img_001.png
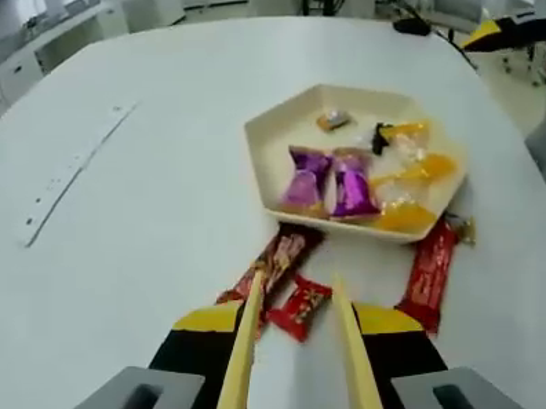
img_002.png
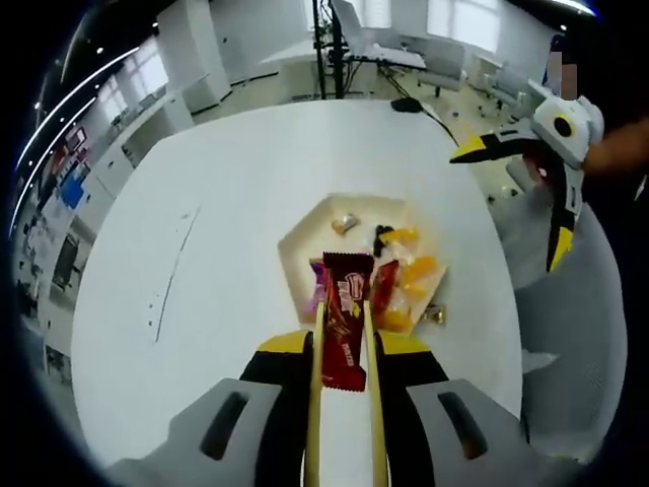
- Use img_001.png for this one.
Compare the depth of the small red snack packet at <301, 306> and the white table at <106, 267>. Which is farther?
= white table
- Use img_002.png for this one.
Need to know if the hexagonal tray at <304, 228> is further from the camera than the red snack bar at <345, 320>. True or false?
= True
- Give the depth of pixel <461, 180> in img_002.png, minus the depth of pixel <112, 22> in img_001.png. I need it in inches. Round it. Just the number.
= -71
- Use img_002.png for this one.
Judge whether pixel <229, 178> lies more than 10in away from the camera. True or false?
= True
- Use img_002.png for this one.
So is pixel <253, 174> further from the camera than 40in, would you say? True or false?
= False
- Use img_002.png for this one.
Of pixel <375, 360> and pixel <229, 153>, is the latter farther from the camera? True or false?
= True
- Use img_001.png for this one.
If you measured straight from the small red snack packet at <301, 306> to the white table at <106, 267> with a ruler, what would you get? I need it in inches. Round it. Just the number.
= 7
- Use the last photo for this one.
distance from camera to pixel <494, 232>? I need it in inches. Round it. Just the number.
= 12
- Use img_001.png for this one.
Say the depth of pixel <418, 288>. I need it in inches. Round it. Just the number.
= 7
